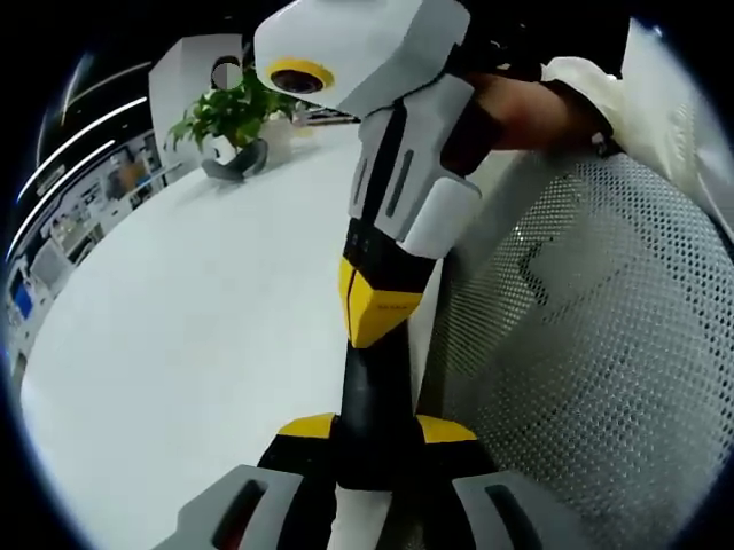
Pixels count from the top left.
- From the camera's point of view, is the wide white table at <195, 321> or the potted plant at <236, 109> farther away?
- My answer is the potted plant.
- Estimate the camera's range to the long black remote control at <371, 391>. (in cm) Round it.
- Roughly 11 cm.
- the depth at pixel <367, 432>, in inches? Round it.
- It's about 4 in away.
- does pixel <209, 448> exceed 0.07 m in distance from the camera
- yes
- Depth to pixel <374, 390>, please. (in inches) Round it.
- It's about 4 in away.
